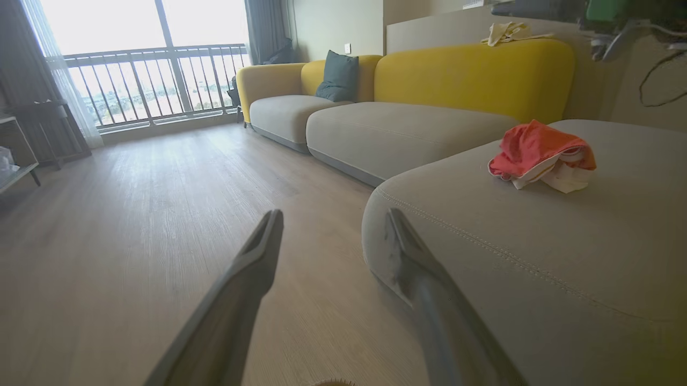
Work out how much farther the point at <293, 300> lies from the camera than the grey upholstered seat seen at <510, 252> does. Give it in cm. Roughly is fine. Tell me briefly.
Roughly 36cm.
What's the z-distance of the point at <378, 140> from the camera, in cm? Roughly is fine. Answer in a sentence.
It's roughly 118cm from the lens.
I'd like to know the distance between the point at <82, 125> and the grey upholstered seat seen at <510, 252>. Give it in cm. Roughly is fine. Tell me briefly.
Close to 350cm.
